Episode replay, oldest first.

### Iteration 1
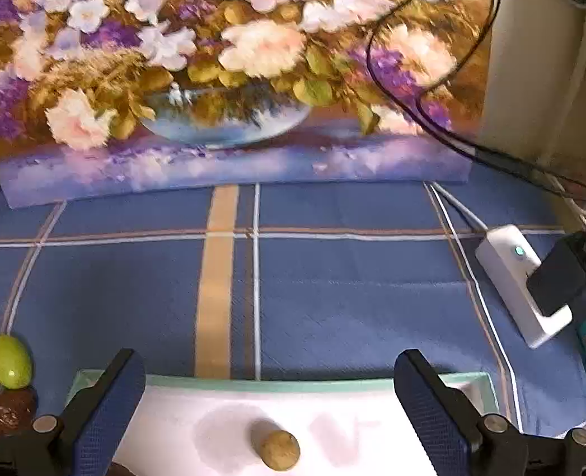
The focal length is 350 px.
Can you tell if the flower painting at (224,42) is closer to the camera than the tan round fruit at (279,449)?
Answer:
No.
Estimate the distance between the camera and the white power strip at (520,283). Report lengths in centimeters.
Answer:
Around 25.0 cm.
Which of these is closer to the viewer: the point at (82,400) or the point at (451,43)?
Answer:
The point at (82,400) is closest.

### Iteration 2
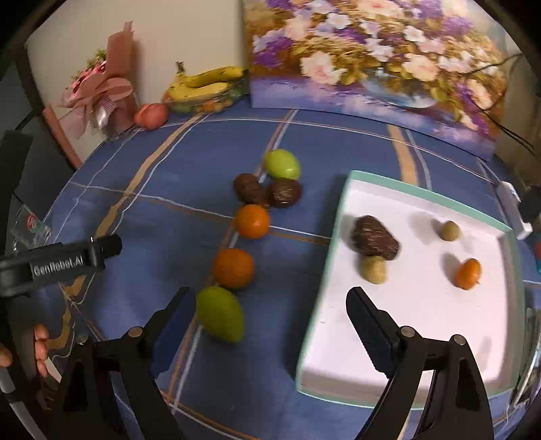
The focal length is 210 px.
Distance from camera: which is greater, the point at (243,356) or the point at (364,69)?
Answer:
The point at (364,69), it's more distant.

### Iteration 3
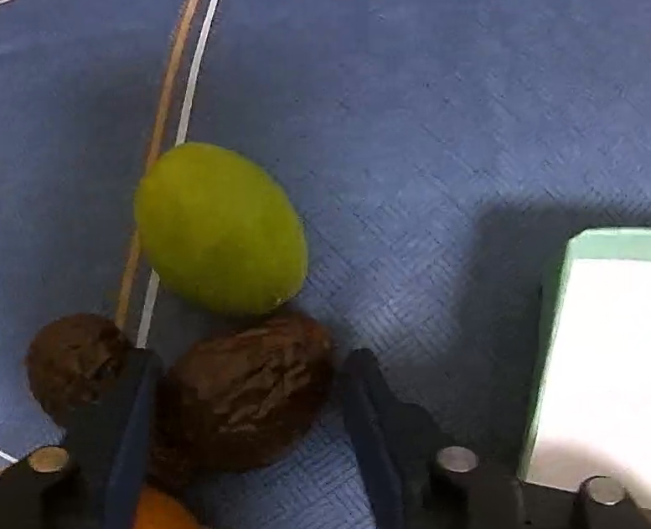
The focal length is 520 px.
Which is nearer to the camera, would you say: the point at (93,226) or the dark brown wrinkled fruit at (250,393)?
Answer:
The dark brown wrinkled fruit at (250,393), I think.

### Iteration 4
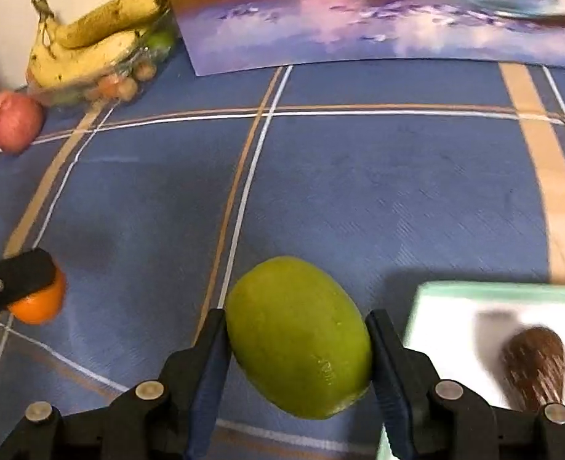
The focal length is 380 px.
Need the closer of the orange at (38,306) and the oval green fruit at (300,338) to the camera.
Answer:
It's the oval green fruit.
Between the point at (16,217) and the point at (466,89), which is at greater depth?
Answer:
The point at (16,217) sits farther back.
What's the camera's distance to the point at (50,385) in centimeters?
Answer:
The camera is 21.4 cm from the point at (50,385).
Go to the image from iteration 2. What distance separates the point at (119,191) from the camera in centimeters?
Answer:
Around 29.9 cm.

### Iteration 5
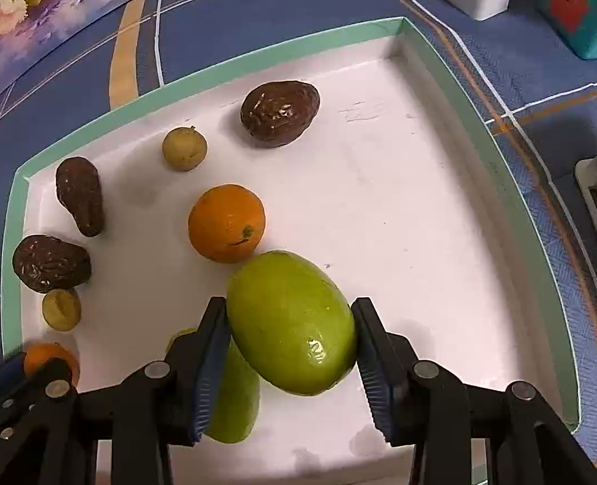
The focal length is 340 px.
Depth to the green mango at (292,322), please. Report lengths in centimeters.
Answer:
Depth: 9.4 cm.
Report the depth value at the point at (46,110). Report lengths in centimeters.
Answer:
It's roughly 23.2 cm from the lens.
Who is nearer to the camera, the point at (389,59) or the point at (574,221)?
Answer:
The point at (574,221) is closer.

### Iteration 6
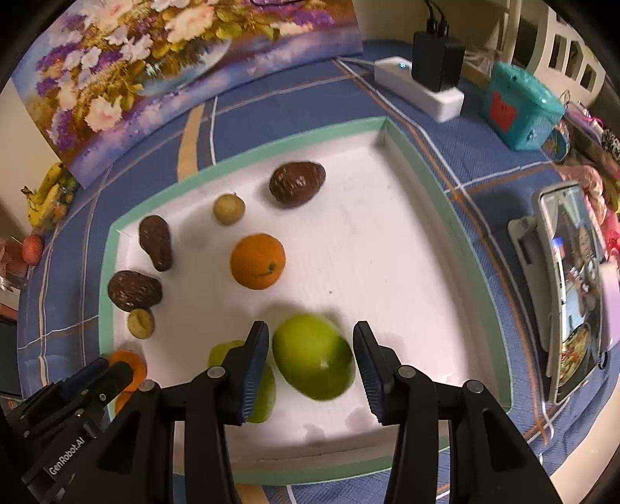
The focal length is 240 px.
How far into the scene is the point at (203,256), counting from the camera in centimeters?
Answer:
17.7 cm.
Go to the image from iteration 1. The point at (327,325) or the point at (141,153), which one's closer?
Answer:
The point at (327,325) is closer to the camera.
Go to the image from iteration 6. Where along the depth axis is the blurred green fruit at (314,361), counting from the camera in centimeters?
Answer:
10.0 cm.
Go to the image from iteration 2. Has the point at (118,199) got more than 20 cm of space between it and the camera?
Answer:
Yes.
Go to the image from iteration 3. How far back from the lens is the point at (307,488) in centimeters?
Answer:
Approximately 12.1 cm.
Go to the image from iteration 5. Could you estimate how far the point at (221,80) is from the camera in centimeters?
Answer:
It's about 17.6 cm away.
